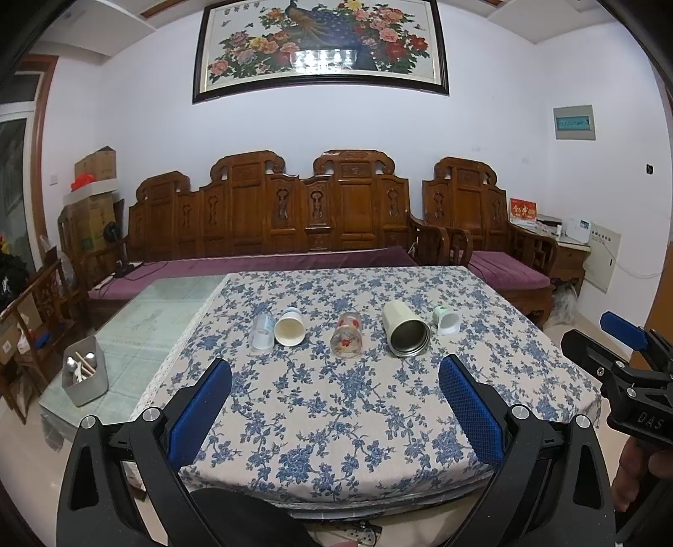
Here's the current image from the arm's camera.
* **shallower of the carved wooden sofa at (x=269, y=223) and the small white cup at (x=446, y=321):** The small white cup
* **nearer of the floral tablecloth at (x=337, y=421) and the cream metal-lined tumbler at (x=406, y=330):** The floral tablecloth
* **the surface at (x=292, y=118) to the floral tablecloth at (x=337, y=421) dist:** 1.70 meters
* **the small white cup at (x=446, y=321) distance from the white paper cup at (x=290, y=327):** 0.37 meters
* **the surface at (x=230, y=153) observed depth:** 1.48 meters
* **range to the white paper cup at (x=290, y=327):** 0.56 meters
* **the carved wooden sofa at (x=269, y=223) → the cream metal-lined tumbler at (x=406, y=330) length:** 1.29 meters
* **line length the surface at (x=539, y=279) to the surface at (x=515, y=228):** 0.54 meters
